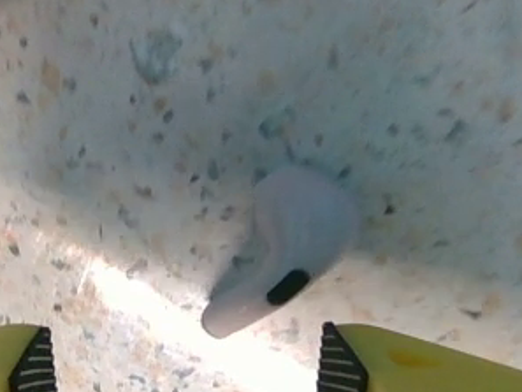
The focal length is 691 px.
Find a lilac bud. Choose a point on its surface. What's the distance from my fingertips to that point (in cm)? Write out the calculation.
Where the fingertips would meet: at (185, 357), depth ≈ 9.3 cm
Lilac bud: at (286, 245), depth ≈ 10.7 cm
Forward = object depth - fingertip depth = 10.7 - 9.3 = 1.4 cm
Right of the fingertips ≈ 1.6 cm
Down from the fingertips ≈ -1.2 cm
Total distance = sqrt(forward^2 + right^2 + down^2) = sqrt(1.4^2 + 1.6^2 + (-1.2)^2) = 2.4 cm
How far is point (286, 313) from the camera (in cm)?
11.4
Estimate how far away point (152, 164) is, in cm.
11.4
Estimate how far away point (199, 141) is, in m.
0.111
